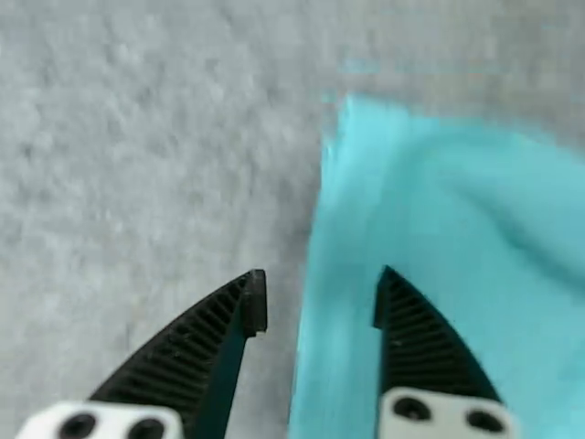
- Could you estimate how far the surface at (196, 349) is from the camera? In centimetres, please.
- It's roughly 9.3 centimetres from the lens.
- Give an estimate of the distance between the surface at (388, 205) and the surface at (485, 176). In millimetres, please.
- That's roughly 30 millimetres.
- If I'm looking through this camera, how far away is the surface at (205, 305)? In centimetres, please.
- Its depth is about 11.0 centimetres.
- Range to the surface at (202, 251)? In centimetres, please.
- Its depth is about 13.9 centimetres.
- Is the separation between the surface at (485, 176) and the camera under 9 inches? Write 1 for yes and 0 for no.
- 1
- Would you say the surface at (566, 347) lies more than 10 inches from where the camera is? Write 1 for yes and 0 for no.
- 0
